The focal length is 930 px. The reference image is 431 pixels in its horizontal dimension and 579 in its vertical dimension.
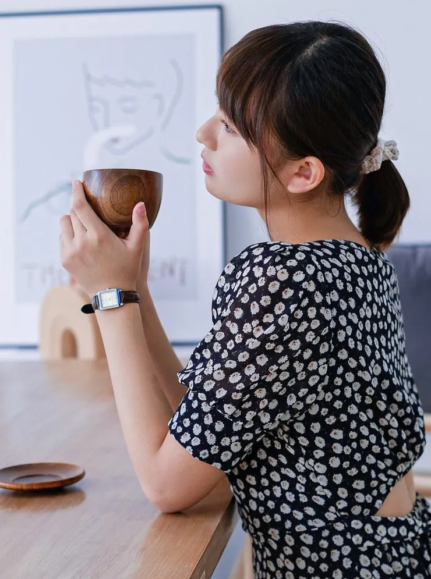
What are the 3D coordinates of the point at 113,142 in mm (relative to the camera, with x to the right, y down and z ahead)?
(-347, -499, 3229)

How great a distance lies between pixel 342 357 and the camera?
937 mm

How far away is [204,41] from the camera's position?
3158mm

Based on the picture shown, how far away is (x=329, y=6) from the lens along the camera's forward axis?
310 cm

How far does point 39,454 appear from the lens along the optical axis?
112cm

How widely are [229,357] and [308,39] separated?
1.17 feet

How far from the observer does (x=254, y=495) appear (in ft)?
3.11

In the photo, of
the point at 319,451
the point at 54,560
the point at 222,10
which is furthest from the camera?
the point at 222,10

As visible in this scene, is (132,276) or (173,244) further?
(173,244)

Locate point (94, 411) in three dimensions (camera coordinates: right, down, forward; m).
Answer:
(-0.18, 0.18, 1.37)

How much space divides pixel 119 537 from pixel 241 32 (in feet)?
8.49

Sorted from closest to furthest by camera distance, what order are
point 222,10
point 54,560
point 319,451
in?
point 54,560 < point 319,451 < point 222,10

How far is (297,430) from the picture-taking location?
0.93 metres

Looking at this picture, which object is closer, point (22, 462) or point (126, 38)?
point (22, 462)

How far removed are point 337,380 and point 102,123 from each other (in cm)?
244

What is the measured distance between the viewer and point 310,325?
35.0 inches

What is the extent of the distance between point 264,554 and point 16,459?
0.32 metres

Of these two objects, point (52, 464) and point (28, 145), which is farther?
point (28, 145)

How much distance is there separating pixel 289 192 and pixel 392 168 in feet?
0.74

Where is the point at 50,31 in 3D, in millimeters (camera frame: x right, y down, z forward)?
(-557, -877, 3255)

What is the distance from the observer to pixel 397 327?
3.58 ft

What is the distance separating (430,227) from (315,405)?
224 centimetres

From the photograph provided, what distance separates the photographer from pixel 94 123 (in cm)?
324
